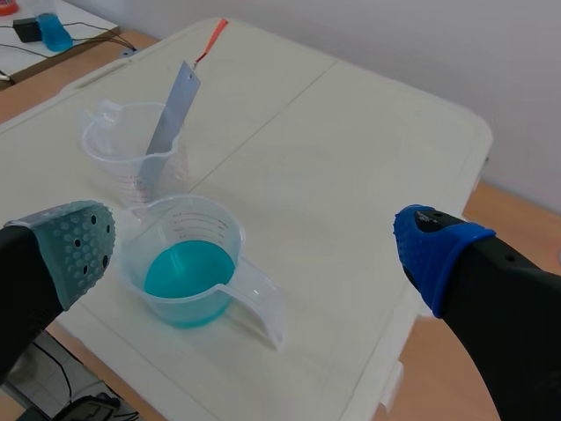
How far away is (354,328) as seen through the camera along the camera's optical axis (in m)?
0.316

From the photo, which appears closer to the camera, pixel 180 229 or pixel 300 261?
pixel 180 229

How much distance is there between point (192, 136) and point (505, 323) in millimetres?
436

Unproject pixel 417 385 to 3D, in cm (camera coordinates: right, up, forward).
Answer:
(18.8, -23.9, 46.5)

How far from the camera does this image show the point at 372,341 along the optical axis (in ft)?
1.018

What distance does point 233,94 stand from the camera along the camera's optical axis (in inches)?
20.30

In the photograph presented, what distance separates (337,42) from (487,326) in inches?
29.49

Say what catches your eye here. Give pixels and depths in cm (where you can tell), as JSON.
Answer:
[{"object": "blue beaker", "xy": [188, 273]}, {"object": "plate", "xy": [173, 114], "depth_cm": 33.7}]

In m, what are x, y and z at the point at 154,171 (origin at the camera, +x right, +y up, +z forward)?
(-0.117, 0.037, 0.321)

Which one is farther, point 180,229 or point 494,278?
point 180,229

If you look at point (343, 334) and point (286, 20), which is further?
point (286, 20)

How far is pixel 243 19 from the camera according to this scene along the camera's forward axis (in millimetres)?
811

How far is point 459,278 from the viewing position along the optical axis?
0.287ft

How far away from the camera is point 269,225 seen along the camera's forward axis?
14.96 inches

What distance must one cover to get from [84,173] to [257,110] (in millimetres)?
240

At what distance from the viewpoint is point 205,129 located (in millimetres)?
467

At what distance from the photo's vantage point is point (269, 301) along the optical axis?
10.11 inches

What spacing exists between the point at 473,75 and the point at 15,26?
114.4cm
